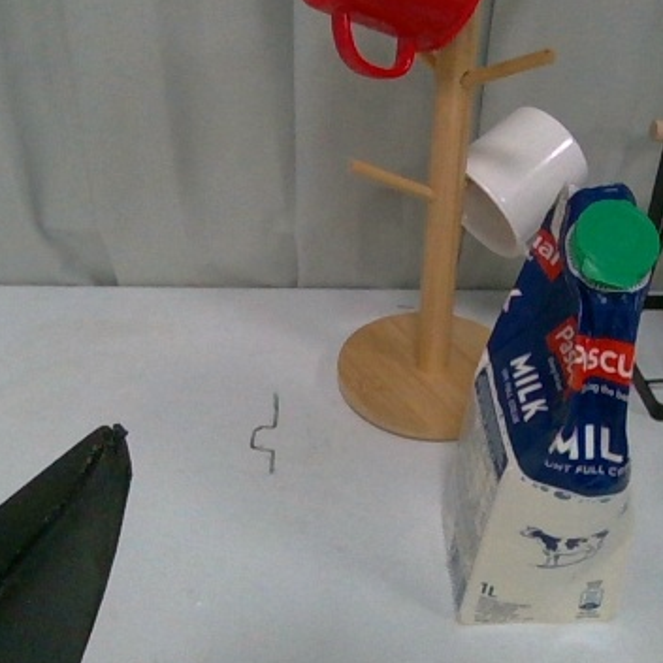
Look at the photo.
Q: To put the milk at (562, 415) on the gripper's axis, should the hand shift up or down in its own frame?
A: down
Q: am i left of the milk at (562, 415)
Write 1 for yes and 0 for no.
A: 1
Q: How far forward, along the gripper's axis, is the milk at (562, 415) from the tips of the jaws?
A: 13.8 centimeters
